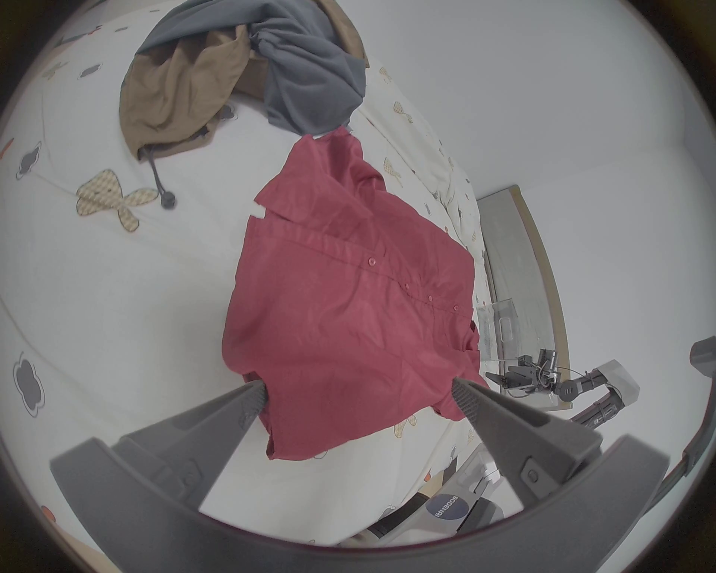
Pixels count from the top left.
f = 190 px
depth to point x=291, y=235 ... 19.3 cm.
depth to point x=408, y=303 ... 31.1 cm.
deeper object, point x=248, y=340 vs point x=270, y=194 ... Point x=270, y=194.
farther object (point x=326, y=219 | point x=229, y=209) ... Point x=326, y=219.
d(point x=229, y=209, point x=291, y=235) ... 6.8 cm.
